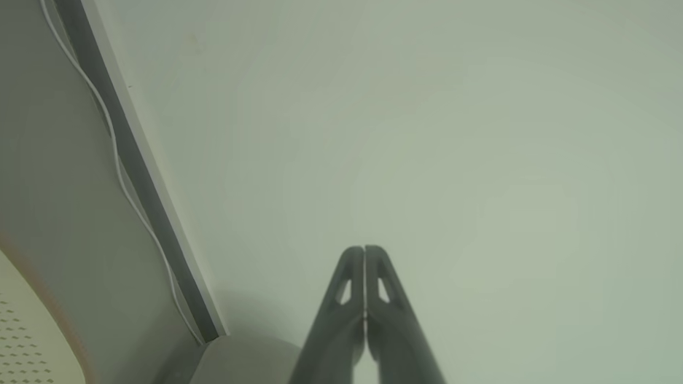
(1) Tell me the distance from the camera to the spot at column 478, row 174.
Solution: 65 cm
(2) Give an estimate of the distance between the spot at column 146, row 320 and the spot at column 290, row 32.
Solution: 63 cm
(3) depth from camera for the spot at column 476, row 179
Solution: 66 cm
